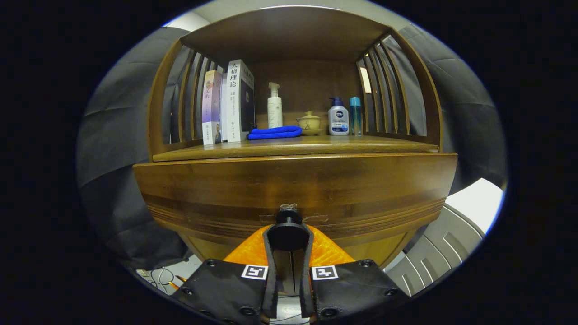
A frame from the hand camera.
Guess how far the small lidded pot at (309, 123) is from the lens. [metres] ~0.42 meters
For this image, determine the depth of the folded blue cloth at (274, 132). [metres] ~0.37 meters
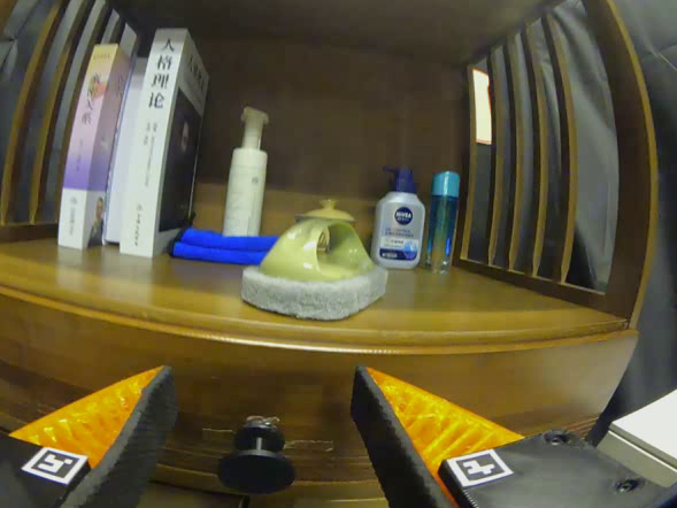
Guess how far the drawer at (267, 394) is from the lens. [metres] ~0.19 meters
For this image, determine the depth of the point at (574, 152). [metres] ~0.32 meters
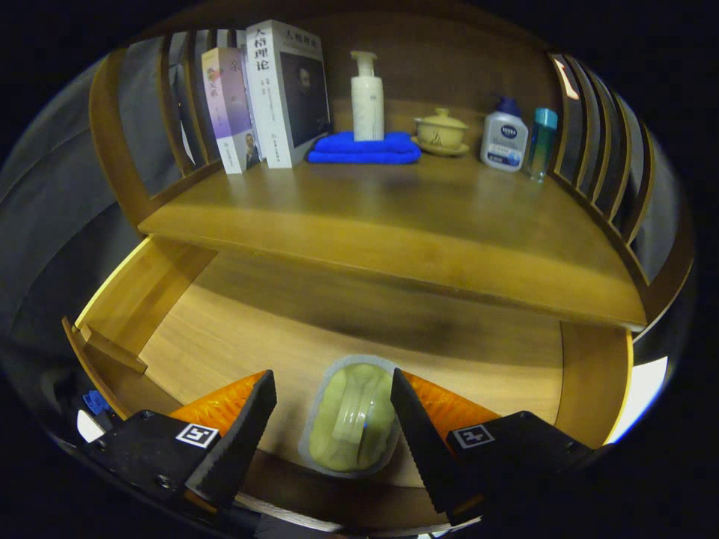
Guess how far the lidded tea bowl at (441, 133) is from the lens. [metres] ~0.28 meters
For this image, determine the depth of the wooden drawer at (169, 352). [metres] ~0.20 meters
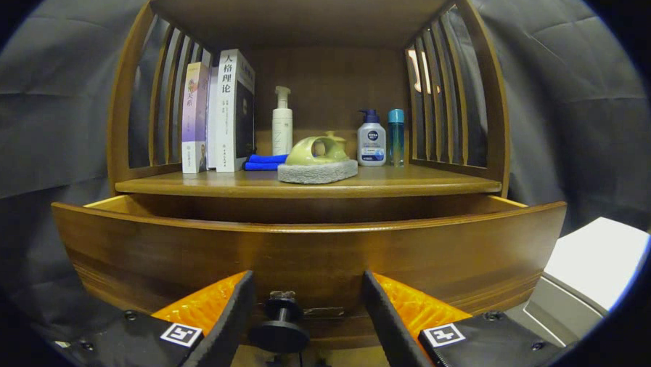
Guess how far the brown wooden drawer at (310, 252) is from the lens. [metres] ~0.14 meters
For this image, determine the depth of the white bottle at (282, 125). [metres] ~0.49 meters
